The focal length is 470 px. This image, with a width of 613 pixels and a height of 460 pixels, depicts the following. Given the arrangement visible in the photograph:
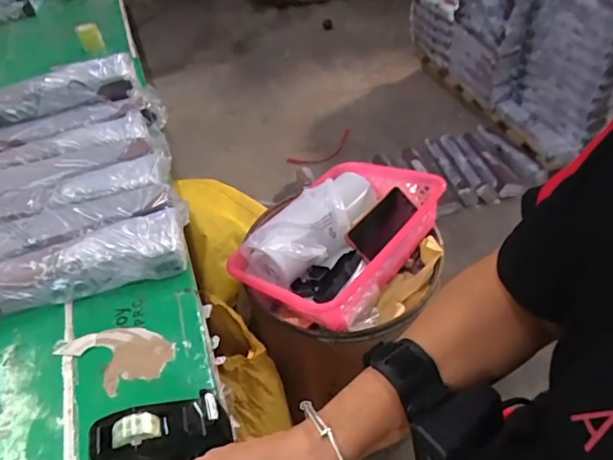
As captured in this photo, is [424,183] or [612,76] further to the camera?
[612,76]

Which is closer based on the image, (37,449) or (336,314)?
(37,449)

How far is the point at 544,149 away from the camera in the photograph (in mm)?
1361

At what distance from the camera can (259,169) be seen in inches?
70.03

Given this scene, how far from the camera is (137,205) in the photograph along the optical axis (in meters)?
0.654

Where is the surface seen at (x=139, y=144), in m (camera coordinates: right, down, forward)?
(-0.260, -0.133, 0.740)

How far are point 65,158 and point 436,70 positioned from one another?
1.352 metres

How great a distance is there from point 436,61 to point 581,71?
564mm

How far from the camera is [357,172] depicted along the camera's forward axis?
90.8 centimetres

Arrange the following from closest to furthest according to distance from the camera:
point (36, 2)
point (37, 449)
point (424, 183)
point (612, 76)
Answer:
point (37, 449)
point (424, 183)
point (612, 76)
point (36, 2)

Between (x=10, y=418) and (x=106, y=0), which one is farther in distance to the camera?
(x=106, y=0)

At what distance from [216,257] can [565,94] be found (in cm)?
100.5

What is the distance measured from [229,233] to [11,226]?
45.4 centimetres

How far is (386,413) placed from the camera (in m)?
0.315

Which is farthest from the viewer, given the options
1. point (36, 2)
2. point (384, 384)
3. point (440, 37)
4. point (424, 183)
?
point (440, 37)

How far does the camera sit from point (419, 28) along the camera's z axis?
1.799 m

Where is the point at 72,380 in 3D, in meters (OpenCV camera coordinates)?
(-0.254, 0.163, 0.518)

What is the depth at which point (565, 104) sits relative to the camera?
127.5cm

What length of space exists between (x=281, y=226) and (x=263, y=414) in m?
0.312

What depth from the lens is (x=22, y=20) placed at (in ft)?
4.311

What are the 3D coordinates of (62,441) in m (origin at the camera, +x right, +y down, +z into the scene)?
(-0.242, 0.209, 0.473)

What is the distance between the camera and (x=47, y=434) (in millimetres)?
483

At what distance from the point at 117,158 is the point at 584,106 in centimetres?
118.9
